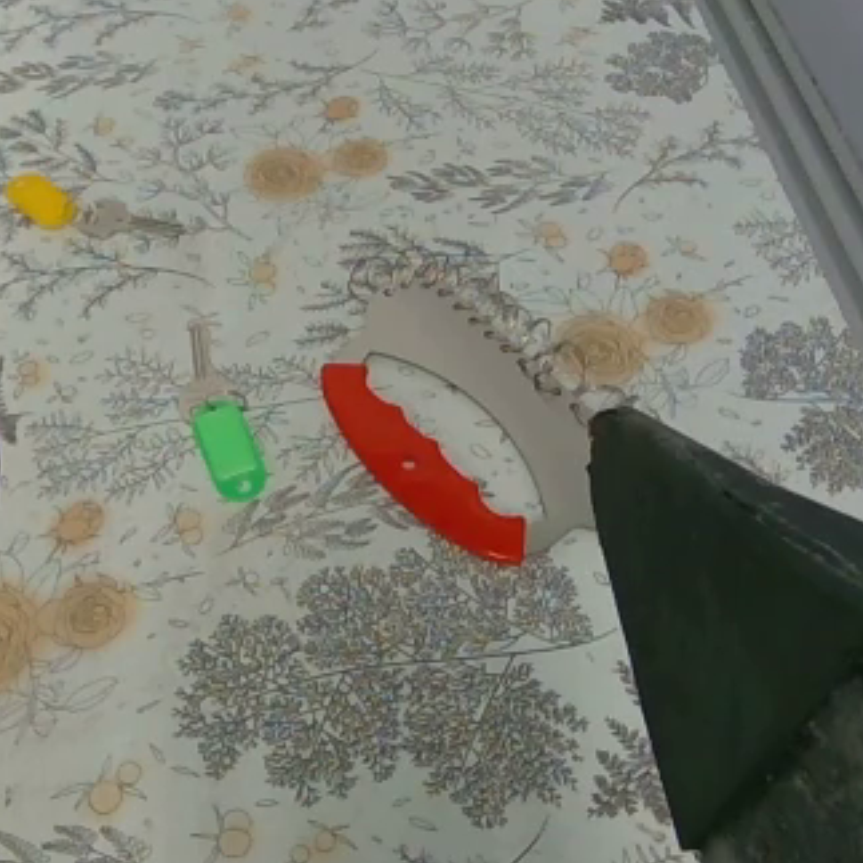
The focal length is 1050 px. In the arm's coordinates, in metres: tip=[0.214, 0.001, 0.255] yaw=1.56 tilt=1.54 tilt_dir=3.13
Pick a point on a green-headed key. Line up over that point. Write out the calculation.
Green-headed key: pixel (223, 444)
Where the gripper would land: (356, 821)
Error right in the image ≈ -0.051 m
Error up in the image ≈ 0.144 m
Image right, in the arm's axes = (cos(yaw), sin(yaw)) = (cos(1.56), sin(1.56)) = (0.011, 1.000)
Image up, in the arm's axes = (-sin(yaw), cos(yaw)) = (-1.000, 0.011)
Move = error right * image right + error up * image up = -0.051 * (0.011, 1.000) + 0.144 * (-1.000, 0.011) = (-0.145, -0.049) m
Goal = tip + move = (0.214, 0.001) + (-0.145, -0.049) = (0.069, -0.048) m
Length of the move = sqrt((-0.145)^2 + (-0.049)^2) = 0.153 m
Lined up before the move (within 0.02 m)? 0.153 >= 0.02, so no
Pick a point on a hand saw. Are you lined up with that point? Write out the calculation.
Hand saw: pixel (426, 458)
Where the gripper would land: (356, 821)
Error right in the image ≈ 0.033 m
Error up in the image ≈ 0.134 m
Image right, in the arm's axes = (cos(yaw), sin(yaw)) = (cos(1.56), sin(1.56)) = (0.011, 1.000)
Image up, in the arm's axes = (-sin(yaw), cos(yaw)) = (-1.000, 0.011)
Move = error right * image right + error up * image up = 0.033 * (0.011, 1.000) + 0.134 * (-1.000, 0.011) = (-0.134, 0.034) m
Goal = tip + move = (0.214, 0.001) + (-0.134, 0.034) = (0.080, 0.035) m
Length of the move = sqrt((-0.134)^2 + 0.034^2) = 0.138 m
Lined up (within 0.02 m)? 0.138 >= 0.02, so no
